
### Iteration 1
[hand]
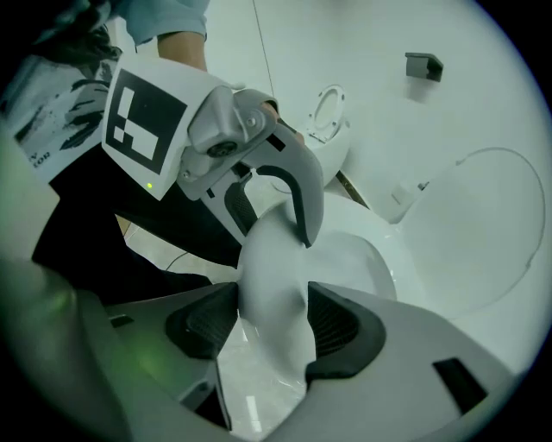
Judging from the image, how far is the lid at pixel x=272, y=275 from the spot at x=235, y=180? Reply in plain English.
The lid at pixel x=272, y=275 and the spot at x=235, y=180 sit about 77 mm from each other.

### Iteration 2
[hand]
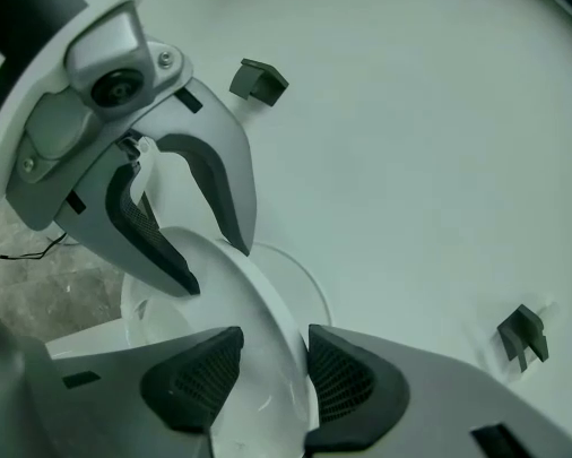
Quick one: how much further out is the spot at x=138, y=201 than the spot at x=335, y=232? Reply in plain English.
The spot at x=138, y=201 is more remote from the camera than the spot at x=335, y=232 by 289 mm.
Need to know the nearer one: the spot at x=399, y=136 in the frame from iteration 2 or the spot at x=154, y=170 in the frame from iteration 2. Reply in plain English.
Comparing how far the spot at x=399, y=136 in the frame from iteration 2 and the spot at x=154, y=170 in the frame from iteration 2 are from the camera, the nearer is the spot at x=399, y=136 in the frame from iteration 2.
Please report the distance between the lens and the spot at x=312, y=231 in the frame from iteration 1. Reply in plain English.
The scene depth at the spot at x=312, y=231 in the frame from iteration 1 is 115 mm.
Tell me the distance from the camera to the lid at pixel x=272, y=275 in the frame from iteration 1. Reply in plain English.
The depth of the lid at pixel x=272, y=275 in the frame from iteration 1 is 97 mm.
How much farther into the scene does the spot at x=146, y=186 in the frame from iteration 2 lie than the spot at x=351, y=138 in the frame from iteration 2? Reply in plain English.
The distance from the camera to the spot at x=146, y=186 in the frame from iteration 2 minus the distance to the spot at x=351, y=138 in the frame from iteration 2 comes out to 573 mm.
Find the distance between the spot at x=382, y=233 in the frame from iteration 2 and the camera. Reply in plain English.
Measured from the camera, the spot at x=382, y=233 in the frame from iteration 2 is 403 mm away.
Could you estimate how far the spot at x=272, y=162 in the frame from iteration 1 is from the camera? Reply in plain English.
From where the picture was taken, the spot at x=272, y=162 in the frame from iteration 1 is about 80 mm away.
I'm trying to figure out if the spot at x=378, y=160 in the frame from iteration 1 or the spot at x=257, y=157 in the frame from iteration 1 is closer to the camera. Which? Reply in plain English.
The nearer to the camera, of the spot at x=378, y=160 in the frame from iteration 1 and the spot at x=257, y=157 in the frame from iteration 1, is the spot at x=257, y=157 in the frame from iteration 1.
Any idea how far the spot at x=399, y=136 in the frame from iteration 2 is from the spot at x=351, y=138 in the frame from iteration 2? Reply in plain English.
The actual distance between the spot at x=399, y=136 in the frame from iteration 2 and the spot at x=351, y=138 in the frame from iteration 2 is close to 125 mm.
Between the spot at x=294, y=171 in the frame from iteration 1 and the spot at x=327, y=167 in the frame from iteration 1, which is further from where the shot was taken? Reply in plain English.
Of the spot at x=327, y=167 in the frame from iteration 1 and the spot at x=294, y=171 in the frame from iteration 1, the one farther from the camera is the spot at x=327, y=167 in the frame from iteration 1.
